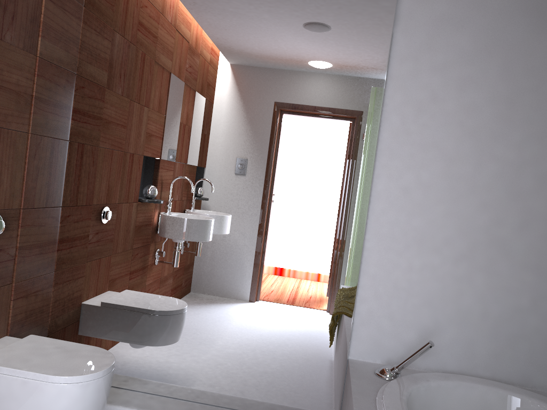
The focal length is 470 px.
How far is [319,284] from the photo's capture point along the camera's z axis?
213 centimetres

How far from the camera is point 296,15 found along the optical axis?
2115 millimetres

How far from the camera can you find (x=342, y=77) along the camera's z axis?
2097 millimetres

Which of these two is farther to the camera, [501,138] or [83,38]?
[83,38]

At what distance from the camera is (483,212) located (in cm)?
206

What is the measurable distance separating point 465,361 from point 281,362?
32.0 inches

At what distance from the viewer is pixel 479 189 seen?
6.75 ft

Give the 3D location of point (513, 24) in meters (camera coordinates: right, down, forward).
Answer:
(1.02, -0.77, 2.02)

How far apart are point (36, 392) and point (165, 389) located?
2.33 feet

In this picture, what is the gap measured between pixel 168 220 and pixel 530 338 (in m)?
1.69

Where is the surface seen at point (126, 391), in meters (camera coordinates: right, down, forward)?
(-0.70, 0.89, 2.25)

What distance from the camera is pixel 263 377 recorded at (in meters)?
2.18

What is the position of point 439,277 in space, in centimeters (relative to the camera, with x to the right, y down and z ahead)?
(73, 32, 209)

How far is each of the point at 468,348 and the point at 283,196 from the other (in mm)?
1054

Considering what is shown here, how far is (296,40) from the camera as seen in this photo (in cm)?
212

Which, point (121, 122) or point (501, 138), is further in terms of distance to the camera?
point (121, 122)

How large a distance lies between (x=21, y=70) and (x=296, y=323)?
1.56m

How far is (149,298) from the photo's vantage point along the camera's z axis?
2233 mm

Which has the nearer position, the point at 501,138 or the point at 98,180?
the point at 501,138

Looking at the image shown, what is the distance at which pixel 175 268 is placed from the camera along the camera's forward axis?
2.21m

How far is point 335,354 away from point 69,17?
6.33 ft
